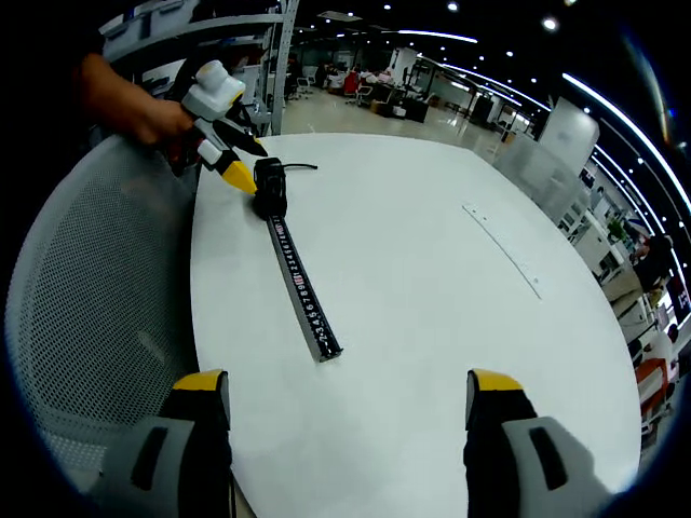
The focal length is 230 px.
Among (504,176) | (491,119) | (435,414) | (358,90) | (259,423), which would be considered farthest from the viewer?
(491,119)

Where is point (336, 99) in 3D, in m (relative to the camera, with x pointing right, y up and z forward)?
(-0.298, 3.708, 4.081)

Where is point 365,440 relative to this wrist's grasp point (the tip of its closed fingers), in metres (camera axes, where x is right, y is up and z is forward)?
(0.012, -0.114, 0.055)

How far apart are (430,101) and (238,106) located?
5.667m

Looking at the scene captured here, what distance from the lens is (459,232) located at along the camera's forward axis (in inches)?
16.99

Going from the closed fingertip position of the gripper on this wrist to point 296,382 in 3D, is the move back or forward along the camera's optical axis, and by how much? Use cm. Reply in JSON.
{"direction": "forward", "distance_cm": 8.3}

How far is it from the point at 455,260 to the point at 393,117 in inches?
179.66

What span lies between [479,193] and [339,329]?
61.5 cm

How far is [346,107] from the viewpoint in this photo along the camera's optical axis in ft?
12.293

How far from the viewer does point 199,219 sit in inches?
12.70

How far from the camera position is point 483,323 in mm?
298

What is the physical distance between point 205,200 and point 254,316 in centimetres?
26.8

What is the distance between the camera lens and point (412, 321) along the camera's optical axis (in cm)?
28.2

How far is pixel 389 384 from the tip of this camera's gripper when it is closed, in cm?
12.6

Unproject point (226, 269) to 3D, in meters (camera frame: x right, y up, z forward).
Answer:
(-0.166, -0.004, 0.276)

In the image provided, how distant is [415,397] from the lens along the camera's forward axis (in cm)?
21.8

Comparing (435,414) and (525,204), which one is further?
(525,204)

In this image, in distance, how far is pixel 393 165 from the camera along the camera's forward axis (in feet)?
1.879

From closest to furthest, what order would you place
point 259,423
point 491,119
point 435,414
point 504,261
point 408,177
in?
point 259,423
point 435,414
point 504,261
point 408,177
point 491,119

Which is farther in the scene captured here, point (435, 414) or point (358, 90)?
point (358, 90)

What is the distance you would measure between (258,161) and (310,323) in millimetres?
259

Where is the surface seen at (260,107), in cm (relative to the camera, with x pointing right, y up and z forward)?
(-50.1, 89.8, 98.4)

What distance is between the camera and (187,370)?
192 mm

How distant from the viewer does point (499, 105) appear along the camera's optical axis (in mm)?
4041

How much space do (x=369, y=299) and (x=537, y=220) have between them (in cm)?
78.3

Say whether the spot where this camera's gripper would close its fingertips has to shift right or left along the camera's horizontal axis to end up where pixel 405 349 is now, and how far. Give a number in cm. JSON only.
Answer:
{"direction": "right", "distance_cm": 6.3}

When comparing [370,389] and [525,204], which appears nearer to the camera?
[370,389]
